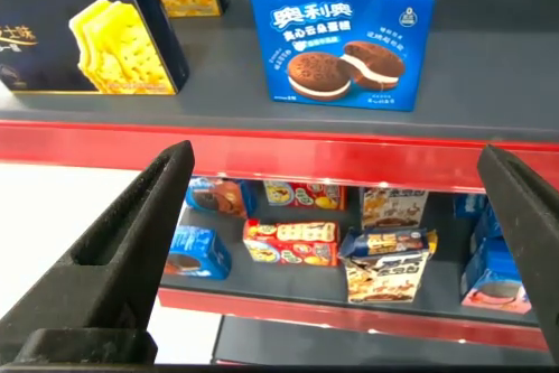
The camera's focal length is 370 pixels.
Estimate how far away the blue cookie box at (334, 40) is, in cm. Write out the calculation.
Physical size ≈ 10.8 cm
Opposite edges: (259, 40), (426, 40)
Size in the image = 426 − 259 = 167 px
Depth = focal length × physical size / size in the image = 370 × 10.8 / 167 = 23.9 cm
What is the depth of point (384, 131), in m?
0.267
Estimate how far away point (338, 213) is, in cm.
66.6
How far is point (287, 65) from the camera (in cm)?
26.0
